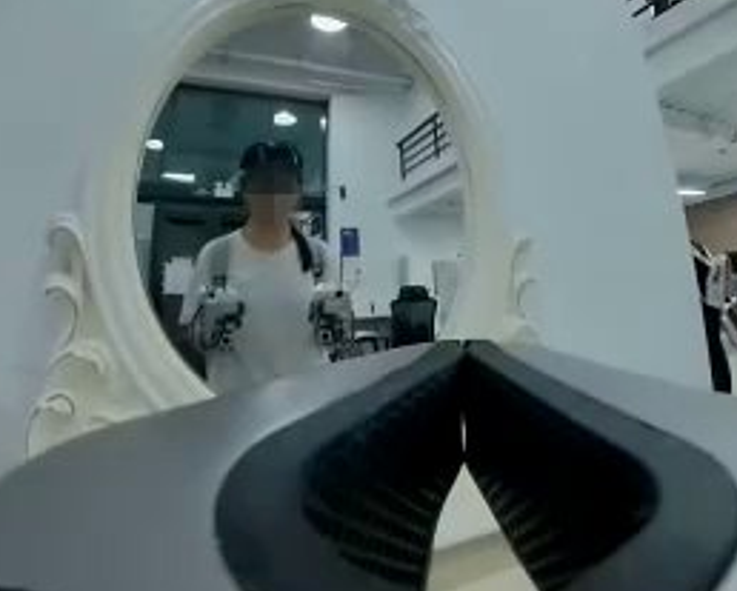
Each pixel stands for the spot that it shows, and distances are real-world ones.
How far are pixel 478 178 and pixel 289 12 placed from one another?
1.236 ft

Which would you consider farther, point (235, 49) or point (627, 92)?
point (627, 92)

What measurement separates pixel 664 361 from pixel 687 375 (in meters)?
0.10

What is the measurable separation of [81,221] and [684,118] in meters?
4.30

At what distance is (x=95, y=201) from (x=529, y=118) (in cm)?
67.3

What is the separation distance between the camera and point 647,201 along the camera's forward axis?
2.712 feet

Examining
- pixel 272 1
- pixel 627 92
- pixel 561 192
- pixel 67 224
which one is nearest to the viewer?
pixel 67 224

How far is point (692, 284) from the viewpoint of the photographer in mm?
887

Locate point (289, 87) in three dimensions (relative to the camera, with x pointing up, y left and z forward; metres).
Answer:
(0.283, 0.120, 0.559)

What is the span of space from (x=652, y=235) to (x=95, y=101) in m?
1.03

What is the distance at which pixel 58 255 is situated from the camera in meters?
0.43

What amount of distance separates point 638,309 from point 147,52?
940mm

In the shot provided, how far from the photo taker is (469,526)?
0.47m

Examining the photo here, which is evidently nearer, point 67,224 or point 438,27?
point 67,224

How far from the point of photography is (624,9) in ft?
2.88

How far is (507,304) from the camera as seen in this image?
61.5cm

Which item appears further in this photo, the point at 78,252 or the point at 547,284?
the point at 547,284

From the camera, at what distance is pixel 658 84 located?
236.0cm

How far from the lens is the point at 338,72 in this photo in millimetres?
579

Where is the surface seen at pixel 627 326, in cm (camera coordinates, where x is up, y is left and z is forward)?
(-8.9, -48.7, 77.3)

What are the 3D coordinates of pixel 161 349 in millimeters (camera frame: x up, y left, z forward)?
(-65, 216, 469)

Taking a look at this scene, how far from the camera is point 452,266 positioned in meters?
0.63

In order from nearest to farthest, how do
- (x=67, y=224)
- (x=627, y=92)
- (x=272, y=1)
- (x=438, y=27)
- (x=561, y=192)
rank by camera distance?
(x=67, y=224), (x=272, y=1), (x=438, y=27), (x=561, y=192), (x=627, y=92)
